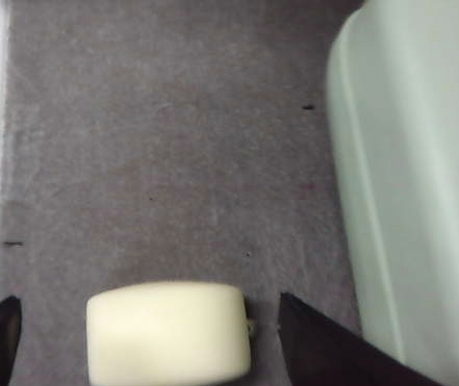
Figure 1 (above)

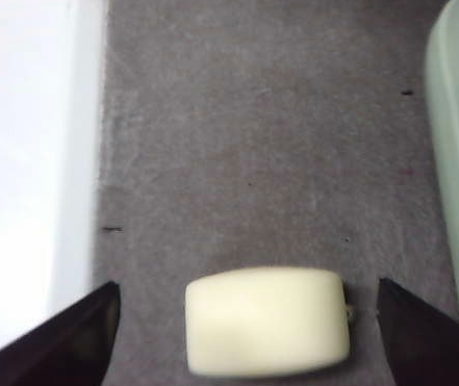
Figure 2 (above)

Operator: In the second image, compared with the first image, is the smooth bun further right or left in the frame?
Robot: right
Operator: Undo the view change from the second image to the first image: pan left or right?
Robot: left
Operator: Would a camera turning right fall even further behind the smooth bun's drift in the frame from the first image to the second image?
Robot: no
